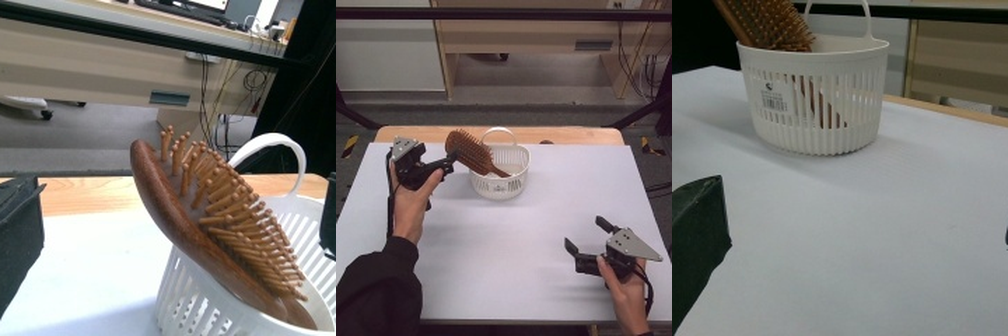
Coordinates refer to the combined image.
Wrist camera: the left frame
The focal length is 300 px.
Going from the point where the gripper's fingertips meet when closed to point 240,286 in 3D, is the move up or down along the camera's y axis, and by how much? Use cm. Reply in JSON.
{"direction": "down", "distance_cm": 4.8}

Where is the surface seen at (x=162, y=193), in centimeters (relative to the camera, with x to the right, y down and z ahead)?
(-0.2, 1.1, 12.4)

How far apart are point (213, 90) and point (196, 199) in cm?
149.9

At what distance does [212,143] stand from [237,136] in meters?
0.195

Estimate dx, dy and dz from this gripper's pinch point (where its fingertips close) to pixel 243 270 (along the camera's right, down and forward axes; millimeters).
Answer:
(32, 40, 28)

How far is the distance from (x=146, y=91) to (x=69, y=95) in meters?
0.356

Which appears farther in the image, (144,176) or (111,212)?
(111,212)

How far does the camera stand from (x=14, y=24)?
1.055 m

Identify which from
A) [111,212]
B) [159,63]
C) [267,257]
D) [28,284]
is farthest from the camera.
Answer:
[159,63]

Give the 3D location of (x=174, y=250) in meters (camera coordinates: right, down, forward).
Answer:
(0.004, 0.057, 0.210)

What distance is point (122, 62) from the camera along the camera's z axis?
4.249 ft

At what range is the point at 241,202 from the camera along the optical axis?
0.139m

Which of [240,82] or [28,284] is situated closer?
[28,284]

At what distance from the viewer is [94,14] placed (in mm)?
1103

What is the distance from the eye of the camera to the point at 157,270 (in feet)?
0.953

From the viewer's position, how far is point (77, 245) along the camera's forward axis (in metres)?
0.289

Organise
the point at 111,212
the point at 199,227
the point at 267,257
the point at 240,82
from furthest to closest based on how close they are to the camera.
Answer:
the point at 240,82
the point at 111,212
the point at 267,257
the point at 199,227

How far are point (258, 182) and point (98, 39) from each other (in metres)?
0.960

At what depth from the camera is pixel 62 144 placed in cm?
157.2

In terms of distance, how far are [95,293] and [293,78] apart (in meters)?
1.326

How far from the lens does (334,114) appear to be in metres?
1.395

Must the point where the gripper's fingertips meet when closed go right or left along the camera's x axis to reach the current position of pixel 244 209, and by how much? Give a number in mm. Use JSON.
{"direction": "right", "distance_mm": 31}

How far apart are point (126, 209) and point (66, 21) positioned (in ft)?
2.354

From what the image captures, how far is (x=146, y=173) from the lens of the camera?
0.132m

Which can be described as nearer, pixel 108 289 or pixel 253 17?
pixel 108 289

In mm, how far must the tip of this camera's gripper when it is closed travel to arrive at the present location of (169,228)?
18

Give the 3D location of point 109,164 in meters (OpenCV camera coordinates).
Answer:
(-0.298, -0.018, 1.542)
